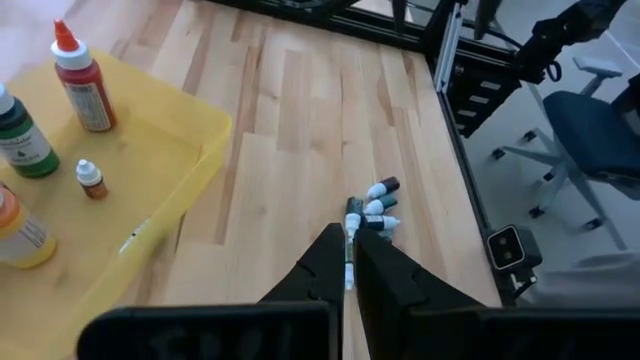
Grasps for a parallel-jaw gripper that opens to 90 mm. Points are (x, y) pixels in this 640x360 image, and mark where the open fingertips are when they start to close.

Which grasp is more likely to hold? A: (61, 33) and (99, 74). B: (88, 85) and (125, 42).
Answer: A

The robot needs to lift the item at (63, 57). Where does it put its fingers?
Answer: [[47, 76], [97, 36]]

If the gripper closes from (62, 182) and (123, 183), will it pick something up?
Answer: Yes

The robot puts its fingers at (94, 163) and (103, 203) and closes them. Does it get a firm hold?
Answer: Yes

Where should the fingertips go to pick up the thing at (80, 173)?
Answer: [[66, 197], [118, 170]]

